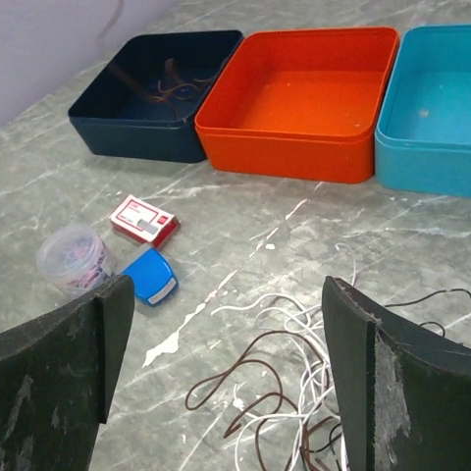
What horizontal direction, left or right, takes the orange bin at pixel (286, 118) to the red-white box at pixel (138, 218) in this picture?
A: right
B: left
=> B
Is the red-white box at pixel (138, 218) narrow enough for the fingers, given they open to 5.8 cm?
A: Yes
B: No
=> A
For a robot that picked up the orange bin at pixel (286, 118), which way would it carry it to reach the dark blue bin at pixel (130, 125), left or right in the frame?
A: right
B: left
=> B
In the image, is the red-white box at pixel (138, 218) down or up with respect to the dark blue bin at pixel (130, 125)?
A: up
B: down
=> B
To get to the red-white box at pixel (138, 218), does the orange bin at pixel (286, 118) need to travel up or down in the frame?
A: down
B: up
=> A
